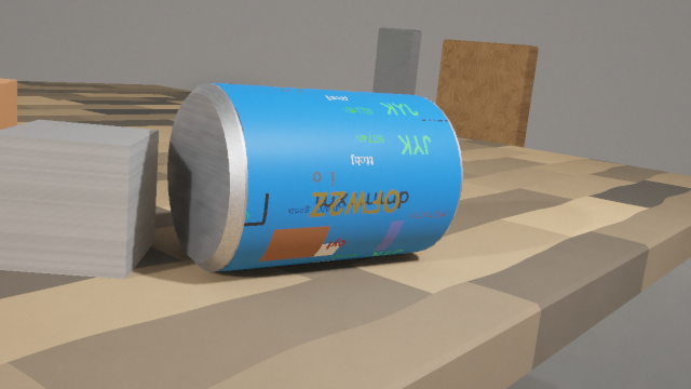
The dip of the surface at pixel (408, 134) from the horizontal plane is 53°.
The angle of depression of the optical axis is 12°.
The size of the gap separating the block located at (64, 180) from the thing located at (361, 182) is 5 mm.
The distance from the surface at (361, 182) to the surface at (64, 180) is 109 mm.
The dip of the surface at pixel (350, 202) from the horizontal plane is 86°.
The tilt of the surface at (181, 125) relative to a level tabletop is 90°.
